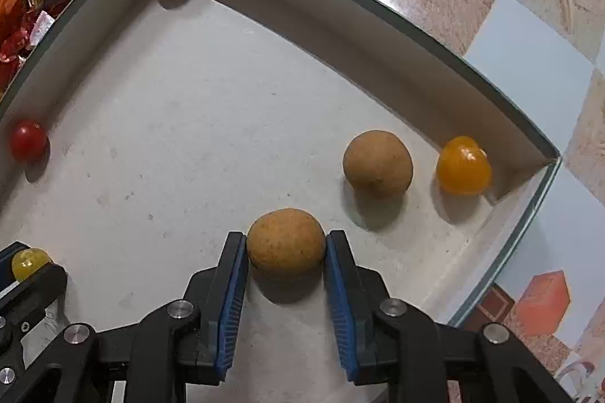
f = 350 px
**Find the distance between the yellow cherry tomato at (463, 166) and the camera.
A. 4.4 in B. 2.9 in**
A.

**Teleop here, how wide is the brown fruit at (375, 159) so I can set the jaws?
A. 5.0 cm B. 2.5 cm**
B.

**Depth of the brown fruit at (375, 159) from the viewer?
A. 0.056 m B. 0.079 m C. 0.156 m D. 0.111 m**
D.

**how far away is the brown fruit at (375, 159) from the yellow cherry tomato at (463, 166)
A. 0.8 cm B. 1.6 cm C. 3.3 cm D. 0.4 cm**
C.

